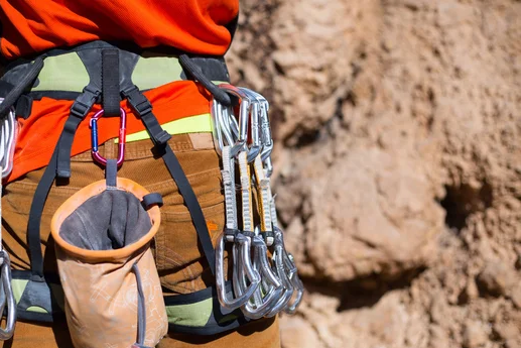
How long is it, the purple carabiner at <96, 138>?
A. 4 centimeters
B. 20 centimeters
C. 12 centimeters
D. 7 centimeters
D. 7 centimeters
For a two-finger grasp, how wide is the purple carabiner at <96, 138>? Round it.
4 centimeters
I want to know how far the purple carabiner at <96, 138> is from the camera.
A. 205 centimeters
B. 112 centimeters
C. 61 centimeters
B. 112 centimeters
